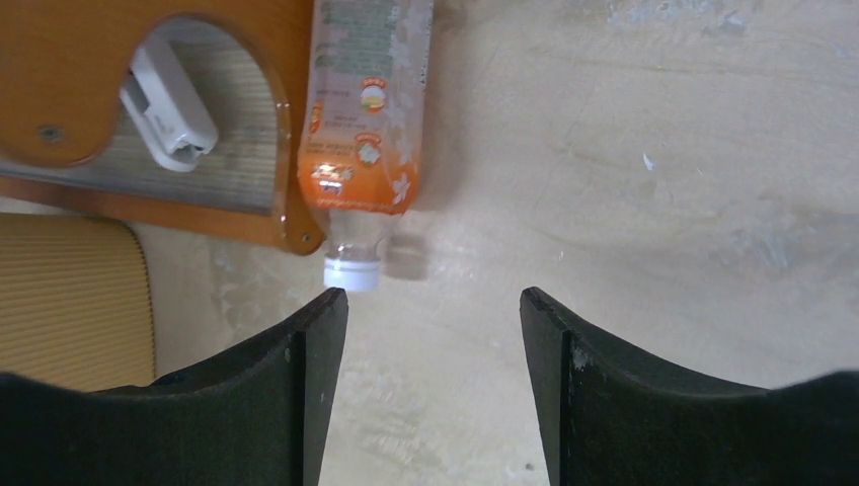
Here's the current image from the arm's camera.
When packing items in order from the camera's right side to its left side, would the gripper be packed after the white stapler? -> No.
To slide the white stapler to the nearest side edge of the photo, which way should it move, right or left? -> Left.
